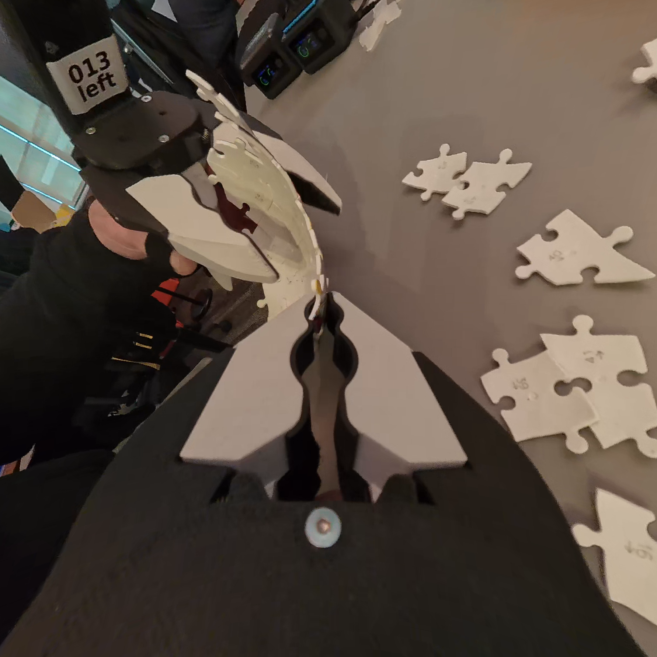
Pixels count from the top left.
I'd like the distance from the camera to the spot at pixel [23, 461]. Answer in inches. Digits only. 25.8
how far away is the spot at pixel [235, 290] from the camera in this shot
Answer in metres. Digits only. 1.795
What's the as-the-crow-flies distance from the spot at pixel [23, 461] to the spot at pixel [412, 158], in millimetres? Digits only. 961
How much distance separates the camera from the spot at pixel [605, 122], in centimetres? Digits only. 12.8
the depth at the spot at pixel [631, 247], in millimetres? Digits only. 110
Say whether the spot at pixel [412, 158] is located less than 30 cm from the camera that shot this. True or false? true
